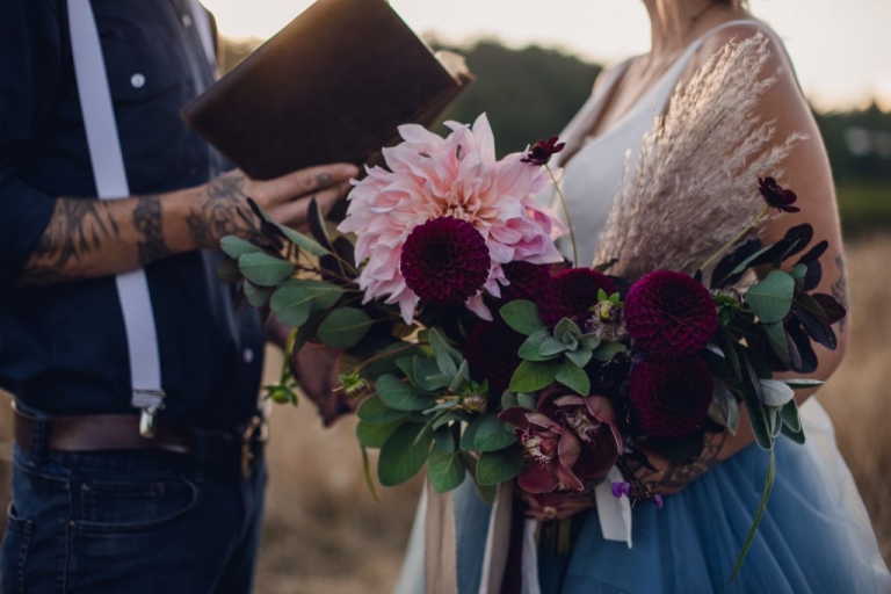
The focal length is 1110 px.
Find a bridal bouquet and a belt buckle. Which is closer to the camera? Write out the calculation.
Bridal bouquet: pixel (551, 325), depth ≈ 89.7 cm
Belt buckle: pixel (248, 443), depth ≈ 120.4 cm
Comparison: 89.7 < 120.4
Answer: bridal bouquet
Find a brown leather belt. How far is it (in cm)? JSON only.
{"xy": [133, 440], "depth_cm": 107.1}
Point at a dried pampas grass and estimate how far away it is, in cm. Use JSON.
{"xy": [696, 169], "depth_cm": 91.4}
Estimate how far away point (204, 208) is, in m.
1.09
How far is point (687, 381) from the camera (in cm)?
86.3
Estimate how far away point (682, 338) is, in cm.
84.6
